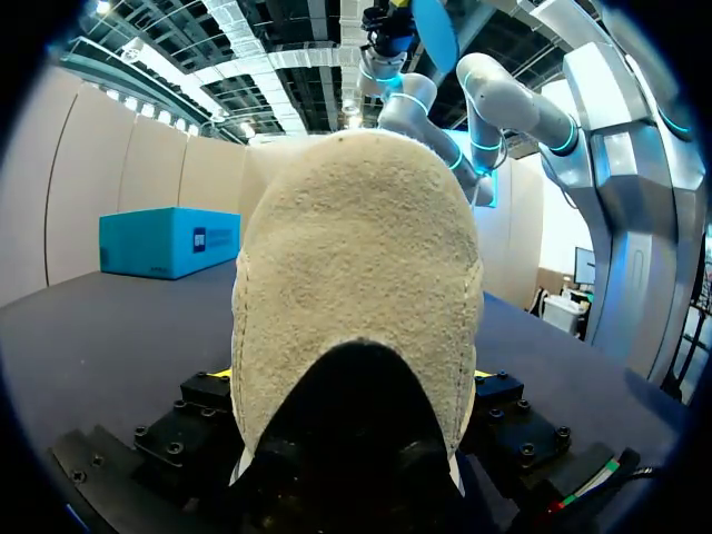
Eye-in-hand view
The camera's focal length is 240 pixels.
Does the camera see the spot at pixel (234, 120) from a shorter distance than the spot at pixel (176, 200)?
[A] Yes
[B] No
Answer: B
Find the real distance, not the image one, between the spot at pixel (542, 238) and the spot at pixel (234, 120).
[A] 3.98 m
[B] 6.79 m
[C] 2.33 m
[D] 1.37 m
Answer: B
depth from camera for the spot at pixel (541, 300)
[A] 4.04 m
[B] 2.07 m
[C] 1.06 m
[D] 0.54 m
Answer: B
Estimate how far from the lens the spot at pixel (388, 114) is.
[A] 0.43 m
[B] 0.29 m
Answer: A
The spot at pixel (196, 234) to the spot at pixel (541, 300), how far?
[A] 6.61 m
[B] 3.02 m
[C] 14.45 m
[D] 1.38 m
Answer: B
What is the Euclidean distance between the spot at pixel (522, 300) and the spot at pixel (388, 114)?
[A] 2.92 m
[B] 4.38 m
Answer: A
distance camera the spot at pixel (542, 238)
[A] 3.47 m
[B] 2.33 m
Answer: B
